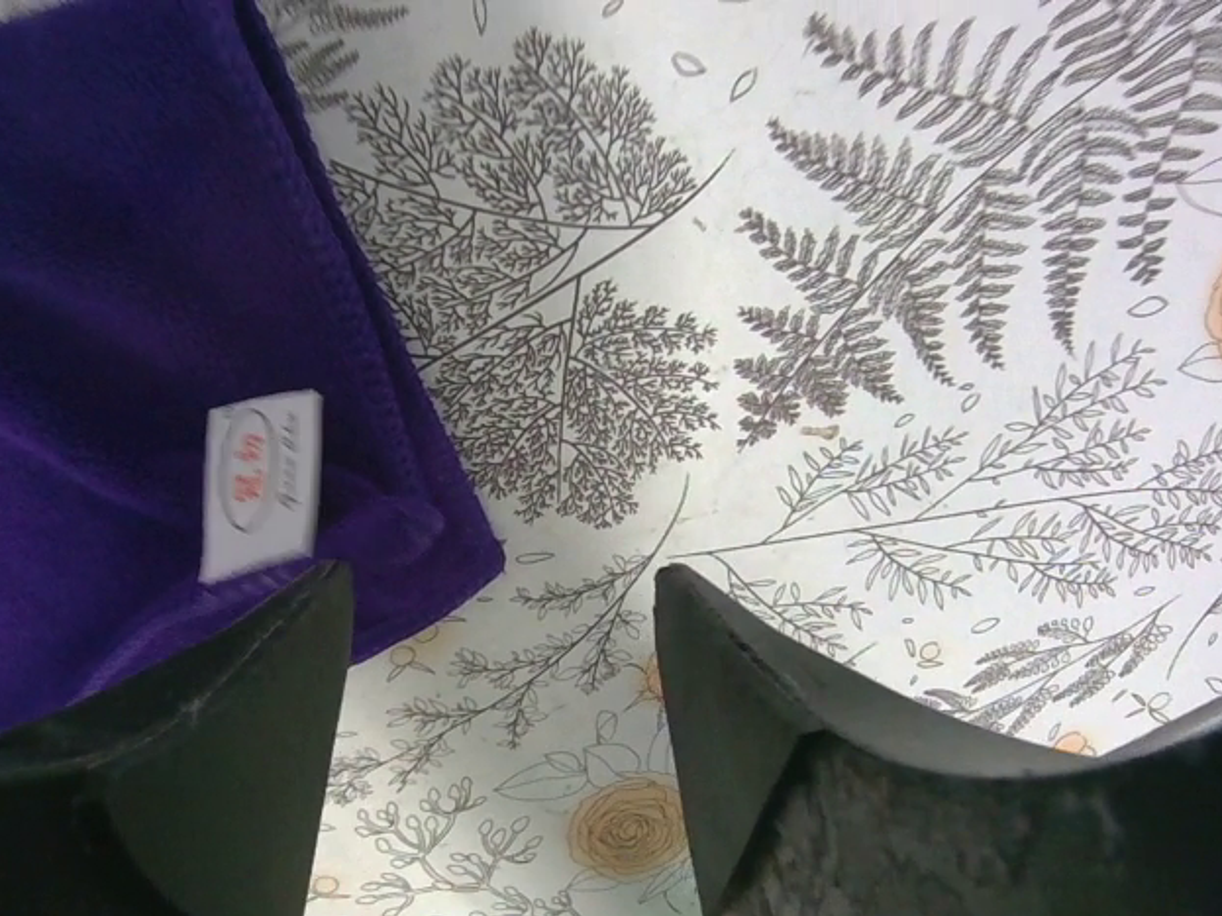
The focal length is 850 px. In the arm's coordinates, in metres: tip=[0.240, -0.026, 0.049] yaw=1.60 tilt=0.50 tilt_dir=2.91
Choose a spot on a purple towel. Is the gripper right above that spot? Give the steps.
Purple towel: pixel (16, 254)
Going straight down, the gripper lands at: (475, 478)
Gap right in the picture ~ -0.085 m
Gap up in the picture ~ 0.052 m
Picture right, in the arm's axes = (cos(yaw), sin(yaw)) = (cos(1.60), sin(1.60)) = (-0.029, 1.000)
Picture up, in the arm's axes = (-sin(yaw), cos(yaw)) = (-1.000, -0.029)
Move = gap right * picture right + gap up * picture up = -0.085 * (-0.029, 1.000) + 0.052 * (-1.000, -0.029) = (-0.050, -0.087) m
New position = tip + move = (0.240, -0.026) + (-0.050, -0.087) = (0.190, -0.113) m
Distance to move = sqrt((-0.050)**2 + (-0.087)**2) = 0.100 m
Lined up (within 0.02 m)? 0.100 >= 0.02, so no
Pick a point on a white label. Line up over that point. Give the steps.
White label: pixel (263, 430)
Going straight down, the gripper lands at: (475, 478)
Gap right in the picture ~ -0.042 m
Gap up in the picture ~ 0.019 m
Picture right, in the arm's axes = (cos(yaw), sin(yaw)) = (cos(1.60), sin(1.60)) = (-0.029, 1.000)
Picture up, in the arm's axes = (-sin(yaw), cos(yaw)) = (-1.000, -0.029)
Move = gap right * picture right + gap up * picture up = -0.042 * (-0.029, 1.000) + 0.019 * (-1.000, -0.029) = (-0.018, -0.043) m
New position = tip + move = (0.240, -0.026) + (-0.018, -0.043) = (0.222, -0.069) m
Distance to move = sqrt((-0.018)**2 + (-0.043)**2) = 0.047 m
Lined up already (within 0.02 m)? 0.047 >= 0.02, so no
